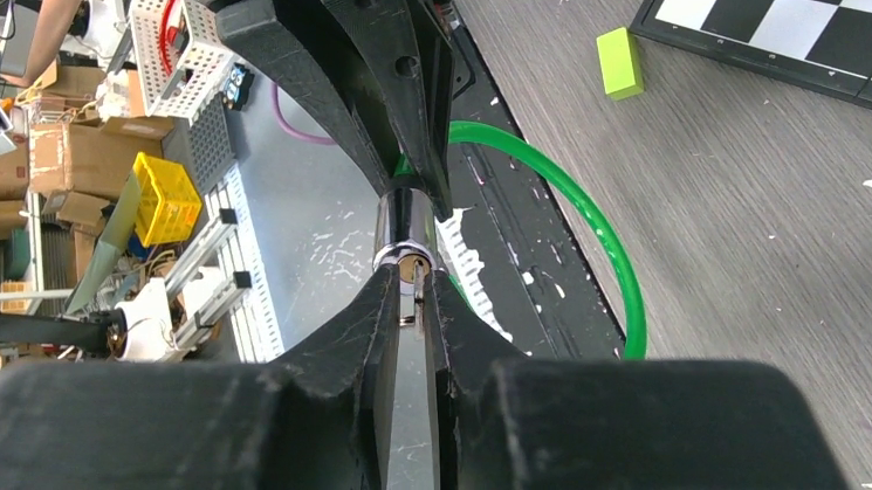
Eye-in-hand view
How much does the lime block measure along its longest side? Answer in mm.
That's around 56 millimeters.
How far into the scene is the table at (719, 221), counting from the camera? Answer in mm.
It's 370 millimeters away.
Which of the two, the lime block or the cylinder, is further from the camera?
The lime block is further.
